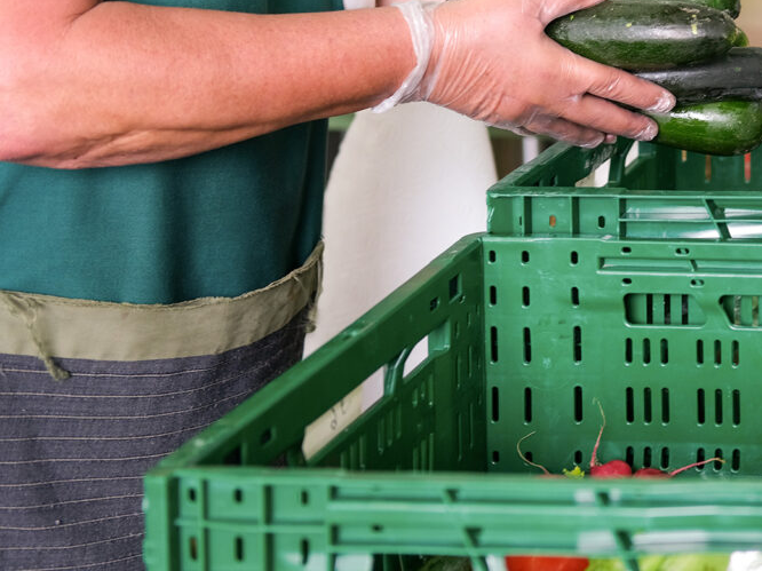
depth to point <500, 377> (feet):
5.8
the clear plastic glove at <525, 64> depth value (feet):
5.8
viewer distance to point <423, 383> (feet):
5.5
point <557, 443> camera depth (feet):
5.8
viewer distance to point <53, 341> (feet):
5.8
